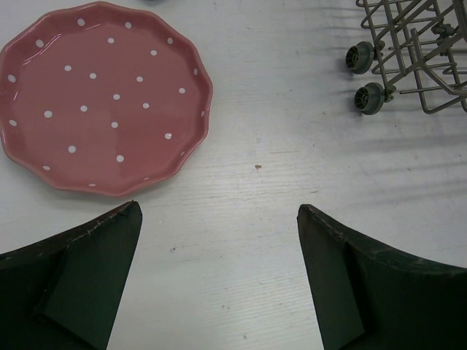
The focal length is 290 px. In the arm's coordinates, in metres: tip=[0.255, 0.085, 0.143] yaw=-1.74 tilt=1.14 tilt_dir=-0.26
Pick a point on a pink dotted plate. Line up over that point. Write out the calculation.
Pink dotted plate: pixel (106, 91)
Spot straight below the gripper: (196, 228)
Offset right in the image ≈ -0.093 m
Offset up in the image ≈ 0.129 m
Image right, in the arm's axes = (cos(yaw), sin(yaw)) = (cos(-1.74), sin(-1.74)) = (-0.168, -0.986)
Image up, in the arm's axes = (-sin(yaw), cos(yaw)) = (0.986, -0.168)
Move = offset right × image right + offset up × image up = -0.093 × (-0.168, -0.986) + 0.129 × (0.986, -0.168) = (0.143, 0.070) m
Goal = tip + move = (0.255, 0.085) + (0.143, 0.070) = (0.398, 0.155) m
Length of the move = √(0.143² + 0.070²) = 0.159 m
Lined up already (within 0.02 m)? 0.159 ≥ 0.02, so no
